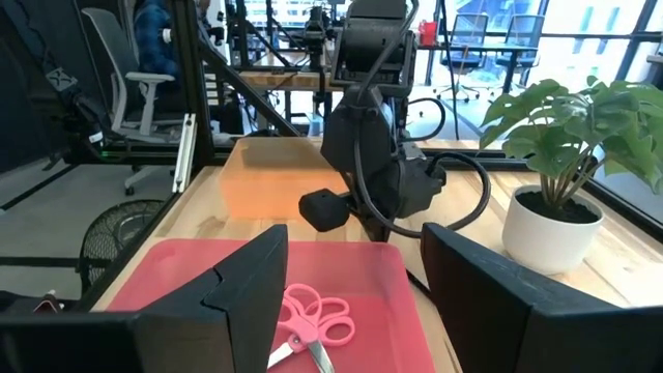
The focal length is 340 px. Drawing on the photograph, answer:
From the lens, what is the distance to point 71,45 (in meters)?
2.580

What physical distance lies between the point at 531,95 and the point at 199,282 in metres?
0.409

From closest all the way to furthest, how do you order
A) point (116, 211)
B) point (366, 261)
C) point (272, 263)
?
point (272, 263)
point (366, 261)
point (116, 211)

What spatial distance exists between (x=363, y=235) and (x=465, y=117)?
3.673 meters

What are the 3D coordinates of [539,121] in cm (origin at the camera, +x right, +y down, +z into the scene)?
(23.1, -6.8, 37.0)

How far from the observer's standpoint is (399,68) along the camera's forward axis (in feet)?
1.077

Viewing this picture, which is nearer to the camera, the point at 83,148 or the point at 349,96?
the point at 349,96

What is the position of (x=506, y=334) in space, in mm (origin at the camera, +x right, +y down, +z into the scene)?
(35, 30, 67)

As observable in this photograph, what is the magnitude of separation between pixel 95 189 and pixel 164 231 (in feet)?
7.472

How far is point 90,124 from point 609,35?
496.0 centimetres

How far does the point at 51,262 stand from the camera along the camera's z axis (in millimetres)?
1634

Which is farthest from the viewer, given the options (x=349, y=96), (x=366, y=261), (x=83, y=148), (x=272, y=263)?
(x=83, y=148)

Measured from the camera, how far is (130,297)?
29.5 centimetres

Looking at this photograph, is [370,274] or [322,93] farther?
[322,93]

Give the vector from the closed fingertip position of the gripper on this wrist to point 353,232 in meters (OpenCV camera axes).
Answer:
(0.025, 0.052, 0.380)

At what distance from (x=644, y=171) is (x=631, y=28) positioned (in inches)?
183.26

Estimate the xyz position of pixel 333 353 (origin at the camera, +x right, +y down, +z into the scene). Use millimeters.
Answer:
(3, 158, 313)

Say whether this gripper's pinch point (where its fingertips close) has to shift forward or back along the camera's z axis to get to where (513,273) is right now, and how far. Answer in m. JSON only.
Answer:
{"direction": "back", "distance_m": 0.036}

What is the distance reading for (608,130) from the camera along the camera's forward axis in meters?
0.305

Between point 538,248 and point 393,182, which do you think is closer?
point 393,182

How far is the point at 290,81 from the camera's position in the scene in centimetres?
157.1

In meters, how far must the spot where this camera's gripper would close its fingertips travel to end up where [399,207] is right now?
0.252

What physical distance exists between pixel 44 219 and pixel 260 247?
2524 millimetres

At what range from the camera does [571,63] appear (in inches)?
157.57

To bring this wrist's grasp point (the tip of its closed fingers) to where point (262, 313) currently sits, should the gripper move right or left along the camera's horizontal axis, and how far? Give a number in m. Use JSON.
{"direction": "left", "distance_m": 0.026}

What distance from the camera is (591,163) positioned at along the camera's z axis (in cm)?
34.6

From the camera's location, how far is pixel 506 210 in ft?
1.797
